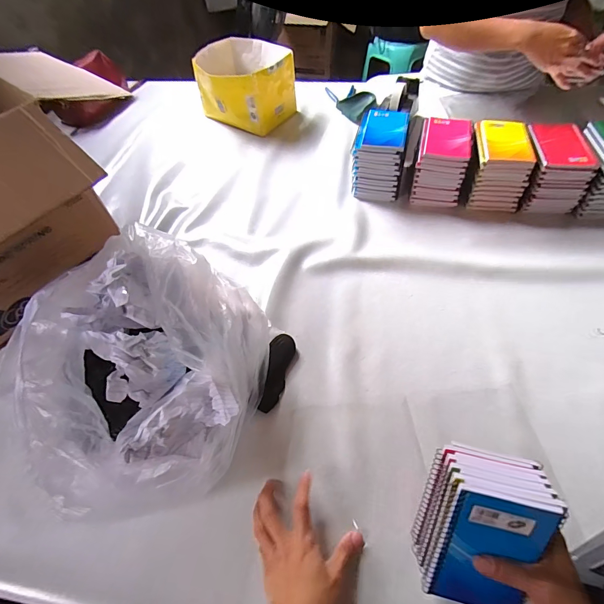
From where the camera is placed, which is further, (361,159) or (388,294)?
(361,159)

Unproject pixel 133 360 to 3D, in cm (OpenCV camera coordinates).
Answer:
(-21.0, 7.3, 44.4)

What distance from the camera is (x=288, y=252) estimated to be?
68.3 cm

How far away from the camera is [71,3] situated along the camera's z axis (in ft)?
3.680

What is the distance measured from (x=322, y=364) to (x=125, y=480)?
29.7 cm

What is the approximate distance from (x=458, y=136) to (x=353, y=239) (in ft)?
0.893

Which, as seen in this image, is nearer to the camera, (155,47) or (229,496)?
(229,496)

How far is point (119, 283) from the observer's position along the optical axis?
461 millimetres

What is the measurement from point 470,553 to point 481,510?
0.046 meters

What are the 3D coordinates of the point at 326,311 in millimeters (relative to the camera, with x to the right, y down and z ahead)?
(41, 16, 605)

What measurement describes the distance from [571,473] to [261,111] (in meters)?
0.893

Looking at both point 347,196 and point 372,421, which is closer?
point 372,421

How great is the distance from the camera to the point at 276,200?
0.777m

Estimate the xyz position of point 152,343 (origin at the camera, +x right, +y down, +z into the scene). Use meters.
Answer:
(-0.194, 0.054, 0.462)

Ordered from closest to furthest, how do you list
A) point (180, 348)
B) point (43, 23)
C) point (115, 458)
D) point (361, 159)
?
point (115, 458)
point (180, 348)
point (361, 159)
point (43, 23)

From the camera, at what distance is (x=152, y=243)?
1.499 ft

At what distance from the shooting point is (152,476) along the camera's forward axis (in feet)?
1.164

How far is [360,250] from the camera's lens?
66.4 centimetres

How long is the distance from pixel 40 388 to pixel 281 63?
32.62 inches

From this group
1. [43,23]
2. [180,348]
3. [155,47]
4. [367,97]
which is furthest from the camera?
[155,47]

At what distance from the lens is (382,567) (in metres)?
0.403

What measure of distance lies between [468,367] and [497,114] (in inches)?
28.03

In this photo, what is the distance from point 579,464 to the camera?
0.446 metres
